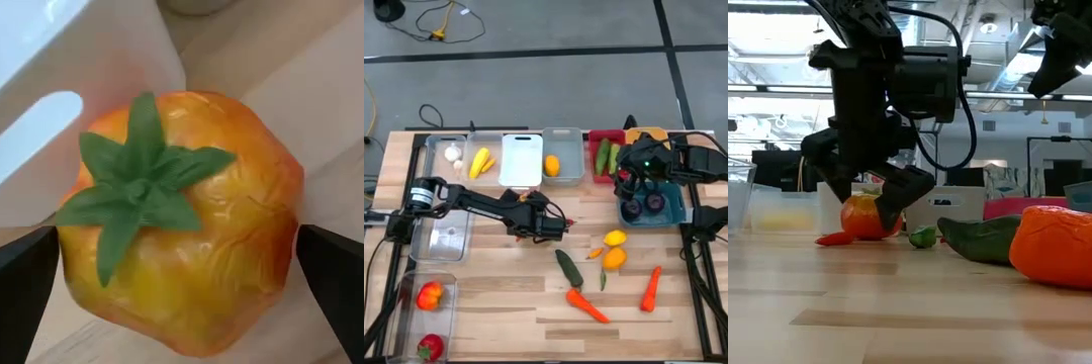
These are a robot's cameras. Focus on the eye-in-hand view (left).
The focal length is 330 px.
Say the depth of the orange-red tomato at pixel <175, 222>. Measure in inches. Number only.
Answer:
3.0
